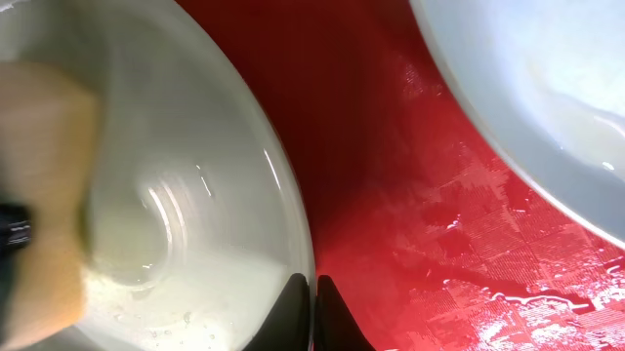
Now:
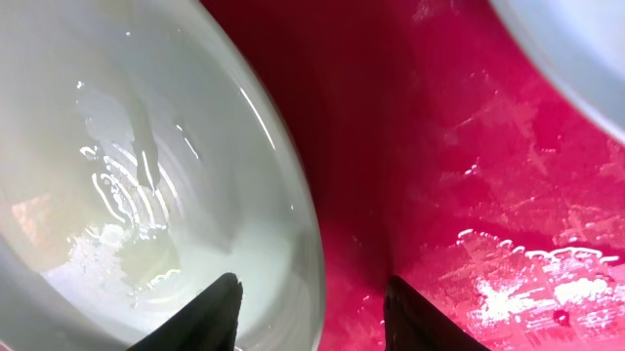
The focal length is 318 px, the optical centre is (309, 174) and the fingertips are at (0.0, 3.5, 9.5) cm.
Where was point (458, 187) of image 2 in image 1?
[442, 239]
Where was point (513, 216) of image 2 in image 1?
[491, 267]
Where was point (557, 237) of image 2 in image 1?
[530, 286]
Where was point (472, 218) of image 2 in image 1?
[455, 267]
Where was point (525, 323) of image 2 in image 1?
out of view
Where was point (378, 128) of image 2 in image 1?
[371, 184]
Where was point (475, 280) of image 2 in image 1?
[460, 323]
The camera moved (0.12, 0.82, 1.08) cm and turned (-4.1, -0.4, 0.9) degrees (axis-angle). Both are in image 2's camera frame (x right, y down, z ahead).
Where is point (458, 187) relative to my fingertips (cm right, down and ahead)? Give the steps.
In image 1: (442, 239)
Lens distortion: small
Corrected for the turn = (442, 239) rotated by (4.1, 0.4, -0.9) degrees = (444, 214)
Disparity in y = 214 - 187 = 27 px
Pixels from centre = 214 - 174 = 40 px
Depth = (focal length × move down - pixels from centre × move ahead) / disparity = (318 × 0.82 - 40 × 1.08) / 27 = (260.76 - 43.2) / 27 = 217.56 / 27 = 8.1 cm
Right of the camera = (x - centre x) × depth / focal length = (458 - 309) × 8.1 / 318 = 3.8 cm
Down from the camera = (y - centre y) × depth / focal length = (187 - 174) × 8.1 / 318 = 0.3 cm
From the fingertips = (right, down, depth) - fingertips = (3.8, 0.3, 8.1) - (0.0, 3.5, 9.5) = (3.8, -3.2, -1.4) cm
Would closing now pinch that exact spot? no
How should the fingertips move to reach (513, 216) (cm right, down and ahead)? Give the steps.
In image 1: (491, 267)
Lens distortion: small
Corrected for the turn = (491, 267) rotated by (4.1, 0.4, -0.9) degrees = (492, 240)
Disparity in y = 240 - 216 = 24 px
Pixels from centre = 240 - 174 = 66 px
Depth = (focal length × move down - pixels from centre × move ahead) / disparity = (318 × 0.82 - 66 × 1.08) / 24 = (260.76 - 71.28) / 24 = 189.48 / 24 = 7.9 cm
Right of the camera = (x - centre x) × depth / focal length = (513 - 309) × 7.9 / 318 = 5.1 cm
Down from the camera = (y - centre y) × depth / focal length = (216 - 174) × 7.9 / 318 = 1.0 cm
From the fingertips = (right, down, depth) - fingertips = (5.1, 1.0, 7.9) - (0.0, 3.5, 9.5) = (5.1, -2.5, -1.6) cm
Would closing now pinch that exact spot? no
